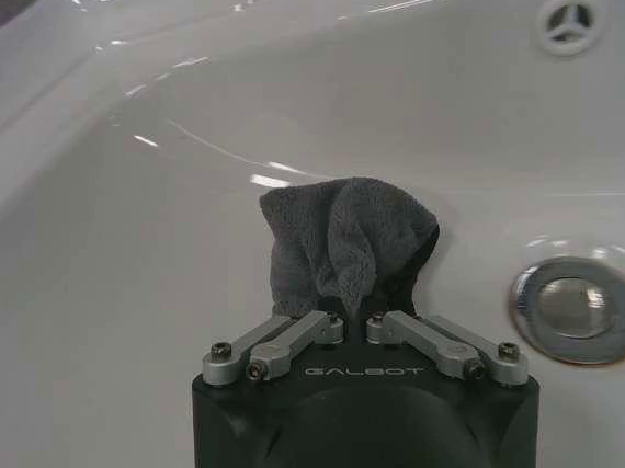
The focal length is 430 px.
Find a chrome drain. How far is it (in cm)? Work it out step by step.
Pixel: (578, 311)
Endpoints: (579, 259), (579, 363)
Size in the image = 363 - 259 = 104 px
Actual size ≈ 5.3 cm
Distance = focal length × actual size / size in the image = 430 × 5.3 / 104 = 21.9 cm
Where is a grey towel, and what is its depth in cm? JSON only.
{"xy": [349, 235], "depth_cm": 19.2}
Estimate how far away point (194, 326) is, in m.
0.259
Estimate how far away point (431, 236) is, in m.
0.220
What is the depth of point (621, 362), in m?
0.191
